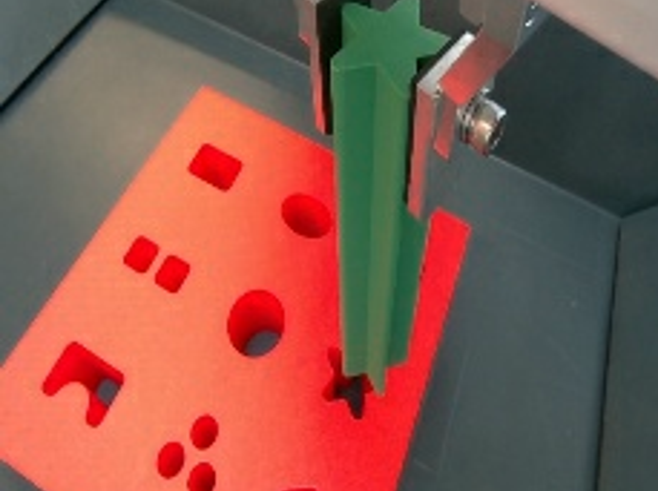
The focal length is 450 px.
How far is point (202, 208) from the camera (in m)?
0.316
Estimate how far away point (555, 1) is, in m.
0.073
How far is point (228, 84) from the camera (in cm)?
43.3
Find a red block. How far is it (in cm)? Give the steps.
Position in the image: (176, 391)
Endpoints: (69, 275), (403, 453)
Apparent size = √((403 - 69)² + (453 - 275)²) = 378 px
True size ≈ 22.7 cm
Depth = focal length × true size / apparent size = 450 × 22.7 / 378 = 27.0 cm
